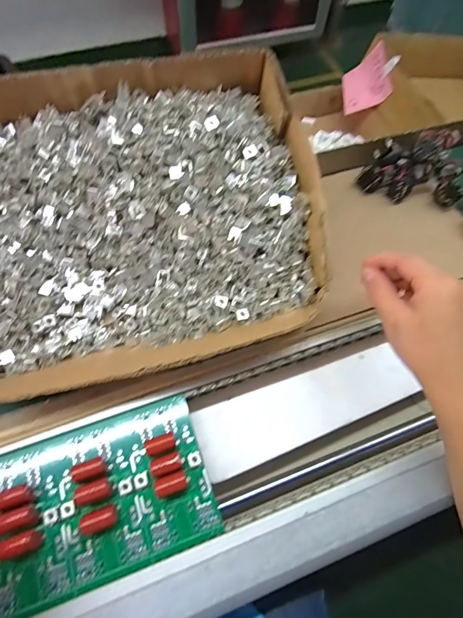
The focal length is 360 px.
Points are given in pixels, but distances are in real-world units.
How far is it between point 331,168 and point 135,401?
0.370 m

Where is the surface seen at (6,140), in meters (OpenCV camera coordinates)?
(-0.216, -0.162, 0.344)

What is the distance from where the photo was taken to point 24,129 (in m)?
0.347

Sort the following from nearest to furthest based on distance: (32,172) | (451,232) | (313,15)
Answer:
1. (32,172)
2. (451,232)
3. (313,15)

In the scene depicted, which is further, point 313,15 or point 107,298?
point 313,15

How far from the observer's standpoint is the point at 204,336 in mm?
335

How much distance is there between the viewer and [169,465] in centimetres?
30.5

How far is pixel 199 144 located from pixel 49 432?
300 millimetres

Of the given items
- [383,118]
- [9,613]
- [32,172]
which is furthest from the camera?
[383,118]

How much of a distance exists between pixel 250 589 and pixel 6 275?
1.103 ft

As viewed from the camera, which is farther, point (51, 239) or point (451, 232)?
point (451, 232)

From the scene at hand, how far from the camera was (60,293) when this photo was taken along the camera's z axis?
34.6 cm

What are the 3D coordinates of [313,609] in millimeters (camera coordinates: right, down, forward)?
(101, 370, 443)

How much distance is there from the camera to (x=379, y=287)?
31.2 cm

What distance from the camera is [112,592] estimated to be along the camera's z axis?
0.280m

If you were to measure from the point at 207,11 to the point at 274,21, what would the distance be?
1.133ft

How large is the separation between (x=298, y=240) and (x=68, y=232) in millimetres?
222

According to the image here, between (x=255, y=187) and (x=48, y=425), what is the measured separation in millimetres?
295

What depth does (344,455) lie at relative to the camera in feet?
1.319

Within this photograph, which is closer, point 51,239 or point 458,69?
point 51,239

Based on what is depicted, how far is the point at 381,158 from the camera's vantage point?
1.456ft

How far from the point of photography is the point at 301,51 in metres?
1.958

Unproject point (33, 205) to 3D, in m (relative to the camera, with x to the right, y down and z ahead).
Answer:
(-0.186, -0.097, 0.337)
